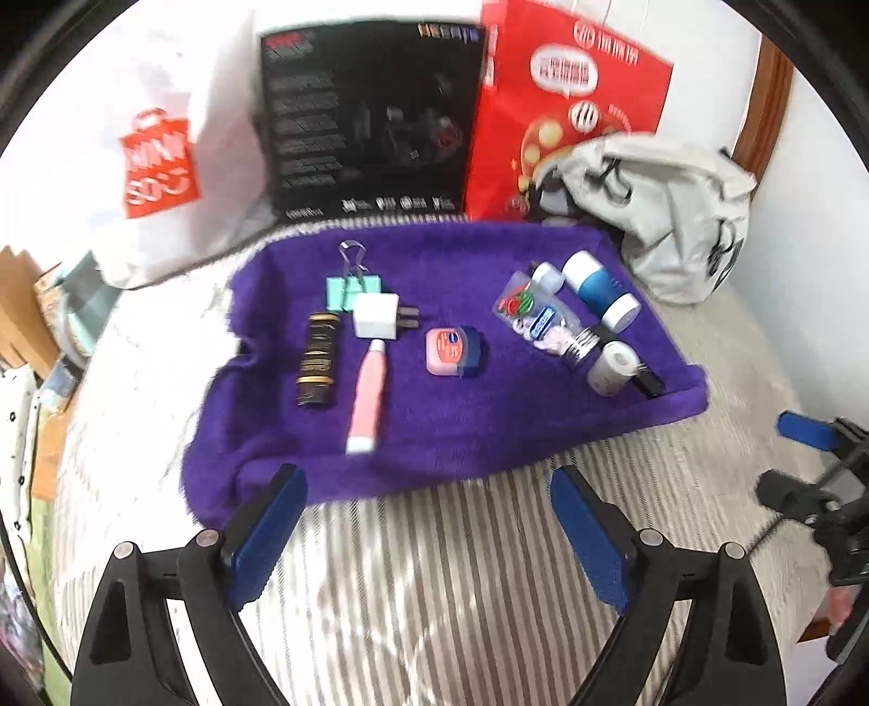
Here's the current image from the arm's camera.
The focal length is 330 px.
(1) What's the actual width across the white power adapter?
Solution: Just about 32 mm.
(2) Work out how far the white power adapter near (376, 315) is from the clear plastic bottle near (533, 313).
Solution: 112 mm or so.
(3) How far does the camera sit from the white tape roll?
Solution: 208 mm or so.
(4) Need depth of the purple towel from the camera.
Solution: Its depth is about 218 mm.
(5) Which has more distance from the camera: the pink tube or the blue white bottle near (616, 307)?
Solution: the blue white bottle
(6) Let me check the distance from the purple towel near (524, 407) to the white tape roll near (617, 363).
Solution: roughly 75 mm
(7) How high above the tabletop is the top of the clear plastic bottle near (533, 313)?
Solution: Its top is 41 mm up.
